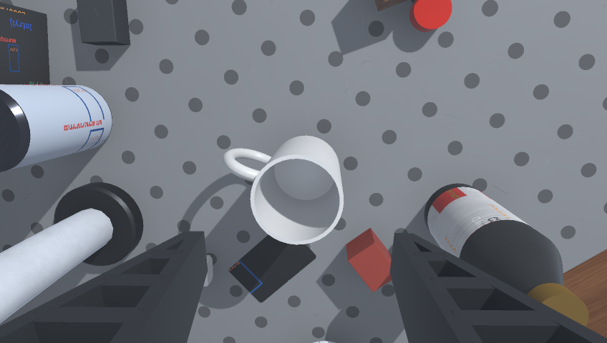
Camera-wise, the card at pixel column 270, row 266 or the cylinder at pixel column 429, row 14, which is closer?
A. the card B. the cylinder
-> B. the cylinder
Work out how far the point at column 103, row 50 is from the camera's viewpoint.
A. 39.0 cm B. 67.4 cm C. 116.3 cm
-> A. 39.0 cm
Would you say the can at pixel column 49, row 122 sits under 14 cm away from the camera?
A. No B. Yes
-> A. No
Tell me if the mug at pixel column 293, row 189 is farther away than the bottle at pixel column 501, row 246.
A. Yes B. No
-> A. Yes
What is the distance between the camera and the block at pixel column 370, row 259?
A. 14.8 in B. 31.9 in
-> A. 14.8 in
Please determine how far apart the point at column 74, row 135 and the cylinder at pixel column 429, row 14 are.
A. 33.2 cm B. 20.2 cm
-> A. 33.2 cm
